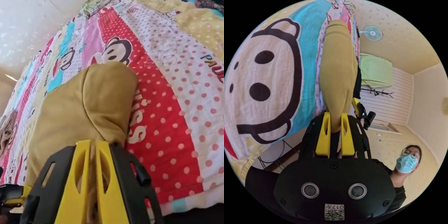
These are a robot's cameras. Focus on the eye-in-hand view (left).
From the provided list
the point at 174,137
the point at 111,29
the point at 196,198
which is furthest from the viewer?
the point at 111,29

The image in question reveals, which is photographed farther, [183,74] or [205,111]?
[183,74]

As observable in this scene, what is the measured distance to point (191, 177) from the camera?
0.14 m

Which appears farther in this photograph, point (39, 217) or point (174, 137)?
point (174, 137)

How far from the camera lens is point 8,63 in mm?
1618

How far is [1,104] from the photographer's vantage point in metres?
1.61

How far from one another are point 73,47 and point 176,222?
0.83 meters

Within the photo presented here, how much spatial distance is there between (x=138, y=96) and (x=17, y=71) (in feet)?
6.83

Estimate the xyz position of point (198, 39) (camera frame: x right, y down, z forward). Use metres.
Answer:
(0.186, -0.163, 0.266)

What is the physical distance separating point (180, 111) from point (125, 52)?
0.843ft

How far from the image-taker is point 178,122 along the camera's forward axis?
0.621 feet

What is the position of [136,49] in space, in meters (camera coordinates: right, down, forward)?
(0.067, -0.166, 0.367)

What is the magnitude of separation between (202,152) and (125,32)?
0.44 metres

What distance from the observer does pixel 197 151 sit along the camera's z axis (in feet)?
0.51

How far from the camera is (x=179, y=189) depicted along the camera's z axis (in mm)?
148

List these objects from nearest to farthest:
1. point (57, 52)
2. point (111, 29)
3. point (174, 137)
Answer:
point (174, 137) < point (111, 29) < point (57, 52)

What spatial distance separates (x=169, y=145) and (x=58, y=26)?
1.68 metres

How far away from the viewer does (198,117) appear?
0.18 metres

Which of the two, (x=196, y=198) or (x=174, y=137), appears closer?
(x=196, y=198)

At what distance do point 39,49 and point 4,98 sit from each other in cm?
85.3

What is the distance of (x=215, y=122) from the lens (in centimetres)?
16.0

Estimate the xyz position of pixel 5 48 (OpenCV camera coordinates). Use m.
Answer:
(-1.289, -0.899, 1.446)

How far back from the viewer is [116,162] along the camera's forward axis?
91mm
